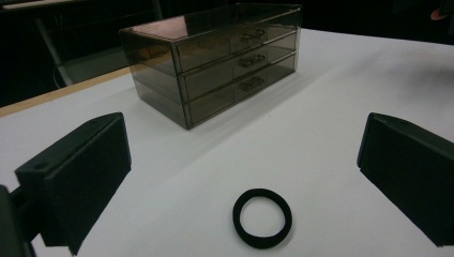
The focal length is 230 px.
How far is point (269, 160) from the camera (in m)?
0.234
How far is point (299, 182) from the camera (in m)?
0.208
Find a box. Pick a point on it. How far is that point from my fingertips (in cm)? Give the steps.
Where the fingertips would meet: pixel (247, 132), depth ≈ 11.2 cm
Box: pixel (207, 56), depth ≈ 26.4 cm
Ahead = object depth − fingertip depth = 26.4 − 11.2 = 15.2 cm
Right of the fingertips ≈ -3.3 cm
Down from the fingertips ≈ -8.4 cm
Straight-line distance = √(ahead² + right² + down²) = √(15.2² + (-3.3)² + (-8.4)²) = 17.7 cm
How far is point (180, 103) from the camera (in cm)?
26.6
